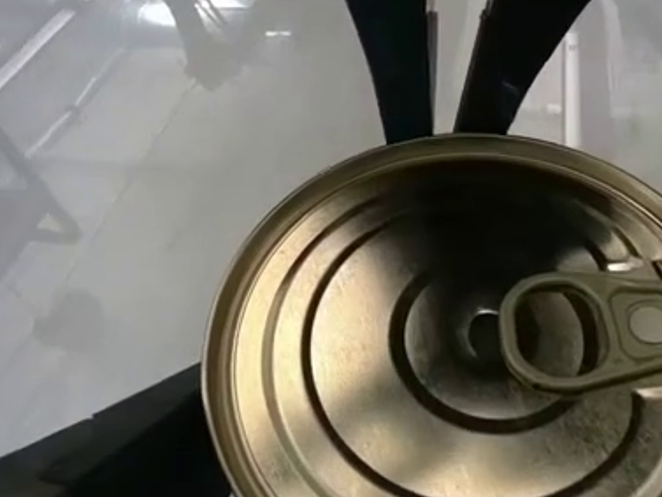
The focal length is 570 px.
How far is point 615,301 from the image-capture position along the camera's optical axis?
0.077 m

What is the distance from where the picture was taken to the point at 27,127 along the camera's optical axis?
8.81 inches

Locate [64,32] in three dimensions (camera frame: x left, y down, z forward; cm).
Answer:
(11.2, -9.2, 26.5)

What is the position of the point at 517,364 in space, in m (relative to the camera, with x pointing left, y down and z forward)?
(-0.026, 0.016, 0.076)

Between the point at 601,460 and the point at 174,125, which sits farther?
the point at 174,125

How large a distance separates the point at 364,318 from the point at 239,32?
0.191 meters

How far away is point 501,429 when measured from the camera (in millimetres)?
75

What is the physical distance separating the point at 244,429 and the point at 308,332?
17 millimetres

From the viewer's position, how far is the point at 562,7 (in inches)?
3.54

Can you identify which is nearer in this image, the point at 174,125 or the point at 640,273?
the point at 640,273

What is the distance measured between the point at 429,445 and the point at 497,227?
36 mm

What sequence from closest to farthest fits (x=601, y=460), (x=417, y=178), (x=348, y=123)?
(x=601, y=460) < (x=417, y=178) < (x=348, y=123)

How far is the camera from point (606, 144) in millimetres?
172

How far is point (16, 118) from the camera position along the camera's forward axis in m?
0.228

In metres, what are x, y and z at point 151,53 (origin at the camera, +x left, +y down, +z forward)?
(0.070, -0.078, 0.244)

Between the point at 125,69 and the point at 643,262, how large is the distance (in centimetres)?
21.5

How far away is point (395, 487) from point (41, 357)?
4.60 inches

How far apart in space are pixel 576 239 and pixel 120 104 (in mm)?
187

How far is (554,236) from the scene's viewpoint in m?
0.086

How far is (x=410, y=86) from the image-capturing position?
0.102 metres

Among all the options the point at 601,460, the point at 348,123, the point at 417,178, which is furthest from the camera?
the point at 348,123

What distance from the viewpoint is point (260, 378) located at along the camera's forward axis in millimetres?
84

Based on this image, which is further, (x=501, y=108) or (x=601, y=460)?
(x=501, y=108)
